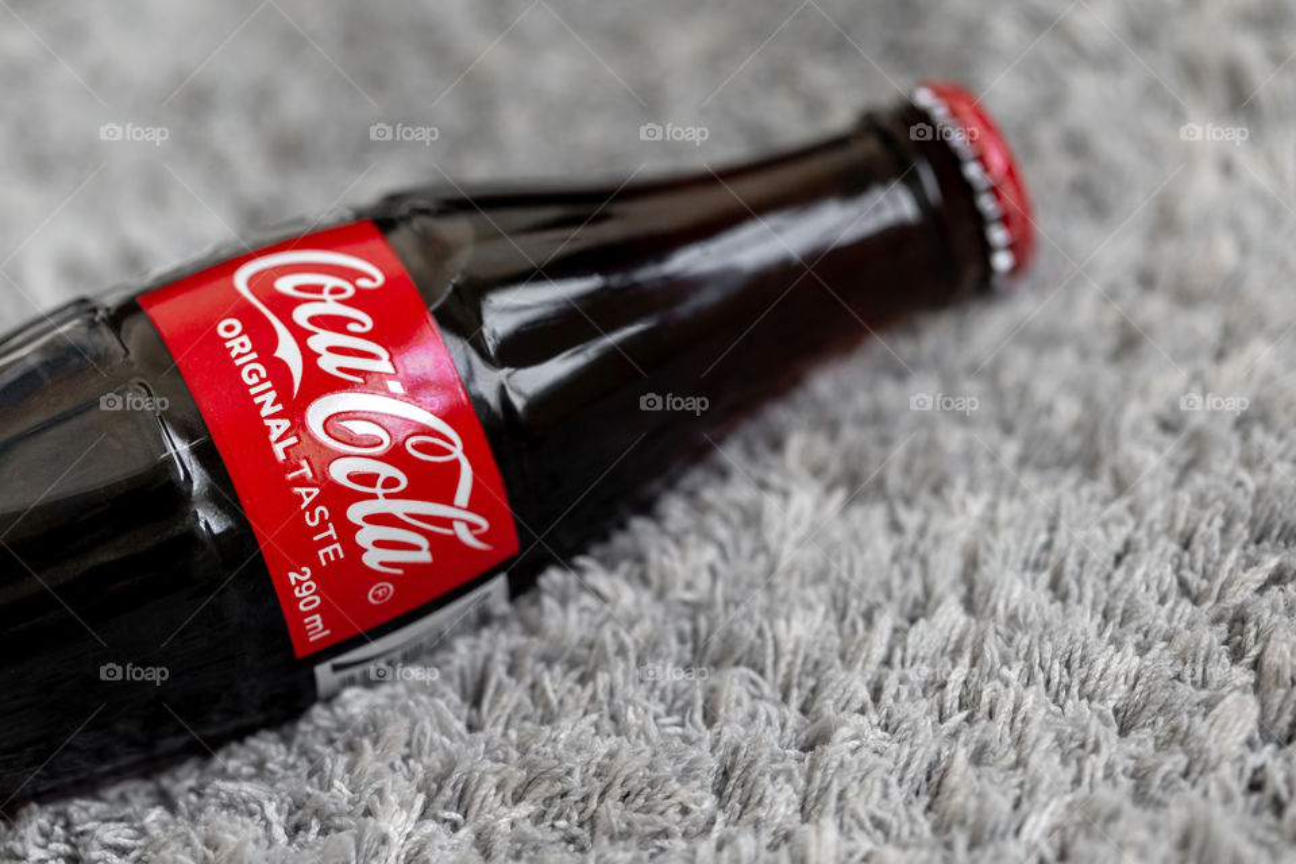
[INFO] the bottle neck at x=677, y=301 → the red bottle cap at x=986, y=173 length: 5.3cm
[INFO] the bottle neck depth: 25.2cm
[INFO] closer: the red bottle cap at x=986, y=173 or the red label: the red label
[INFO] more distant: the surface at x=679, y=320 or the surface at x=76, y=83: the surface at x=76, y=83
[INFO] the surface at x=1087, y=533 camera distance: 25.0cm
